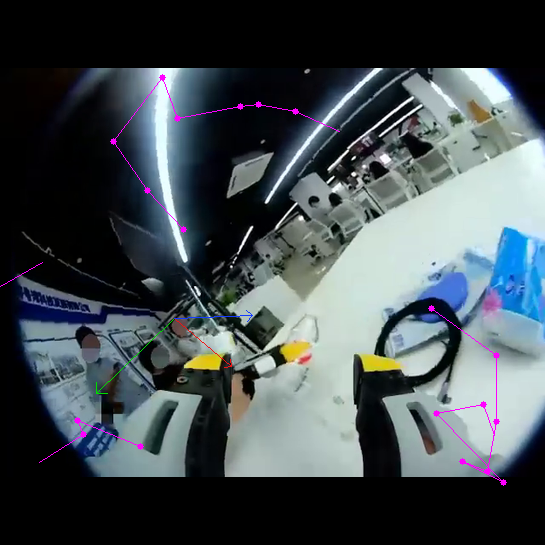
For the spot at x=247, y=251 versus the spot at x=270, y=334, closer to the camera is the spot at x=270, y=334.
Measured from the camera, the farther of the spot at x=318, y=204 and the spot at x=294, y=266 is the spot at x=294, y=266.
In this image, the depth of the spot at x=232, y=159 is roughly 2.9 m.
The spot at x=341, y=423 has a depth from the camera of 0.2 m.
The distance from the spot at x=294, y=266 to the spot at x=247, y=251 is 1.5 m.
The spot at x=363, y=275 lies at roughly 0.5 m from the camera.
